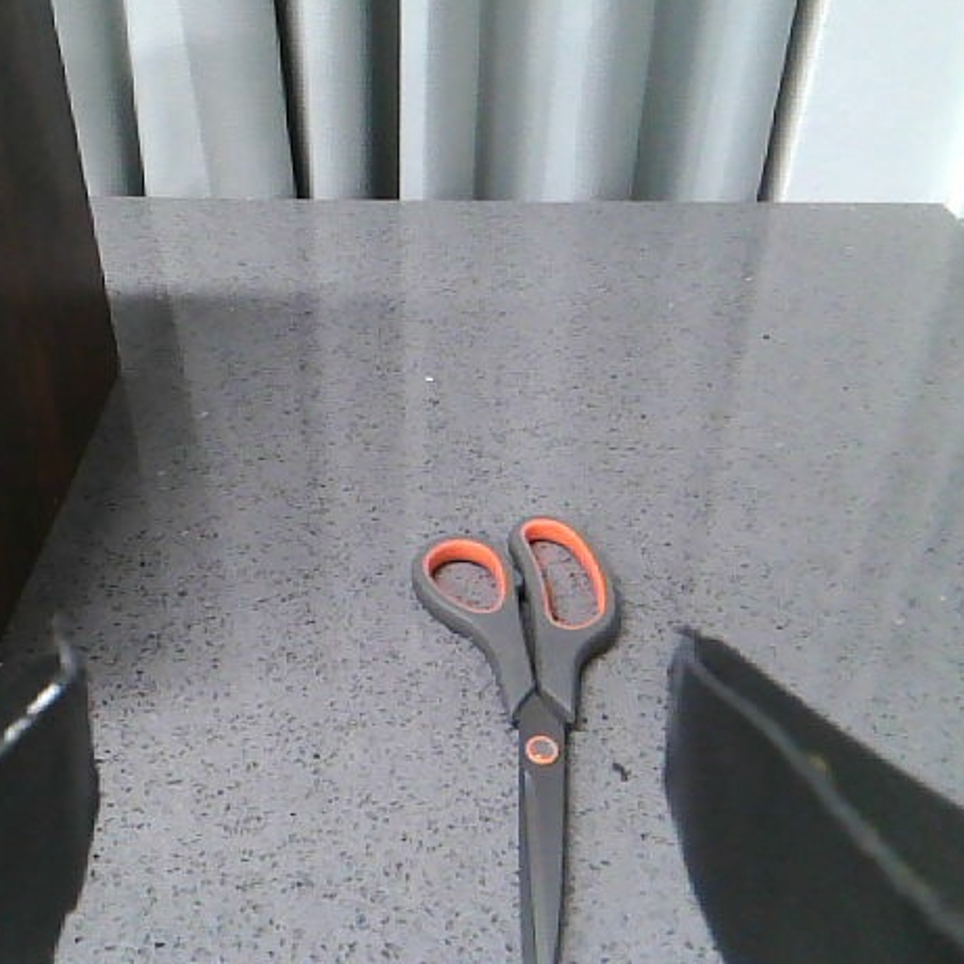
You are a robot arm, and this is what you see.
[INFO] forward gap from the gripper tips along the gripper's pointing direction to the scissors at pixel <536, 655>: 9 inches
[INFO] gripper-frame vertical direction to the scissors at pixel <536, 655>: down
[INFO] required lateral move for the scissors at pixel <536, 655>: right
